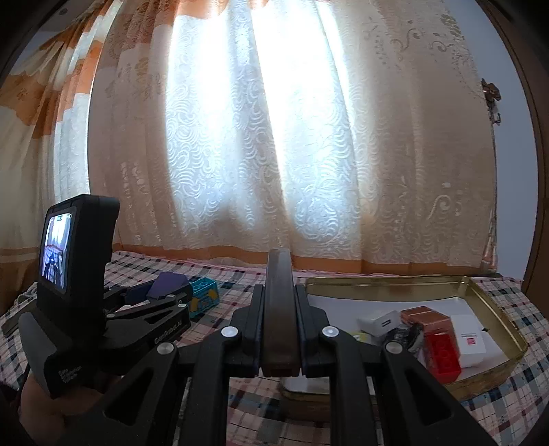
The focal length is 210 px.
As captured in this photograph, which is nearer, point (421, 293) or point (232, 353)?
point (232, 353)

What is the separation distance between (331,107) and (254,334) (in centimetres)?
36.7

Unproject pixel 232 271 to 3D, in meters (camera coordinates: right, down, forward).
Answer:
(-0.097, 0.075, 0.447)

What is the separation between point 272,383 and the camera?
183 millimetres

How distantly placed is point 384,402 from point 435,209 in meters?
0.393

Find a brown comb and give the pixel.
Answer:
(279,308)

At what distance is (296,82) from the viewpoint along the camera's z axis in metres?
0.310

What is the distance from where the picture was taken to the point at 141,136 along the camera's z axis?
43.8 cm

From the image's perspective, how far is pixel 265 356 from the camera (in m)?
0.070

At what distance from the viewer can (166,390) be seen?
0.044m

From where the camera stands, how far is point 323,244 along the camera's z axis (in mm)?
409

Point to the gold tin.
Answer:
[497, 308]

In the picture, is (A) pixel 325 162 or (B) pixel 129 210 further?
(B) pixel 129 210

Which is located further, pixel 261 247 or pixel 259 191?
pixel 261 247

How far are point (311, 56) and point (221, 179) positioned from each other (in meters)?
0.336

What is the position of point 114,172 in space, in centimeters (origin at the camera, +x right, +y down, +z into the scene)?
(-51.7, -20.4, 50.0)

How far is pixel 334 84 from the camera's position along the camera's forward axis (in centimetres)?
29.5

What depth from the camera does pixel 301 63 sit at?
0.968 feet

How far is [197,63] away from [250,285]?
52.3cm
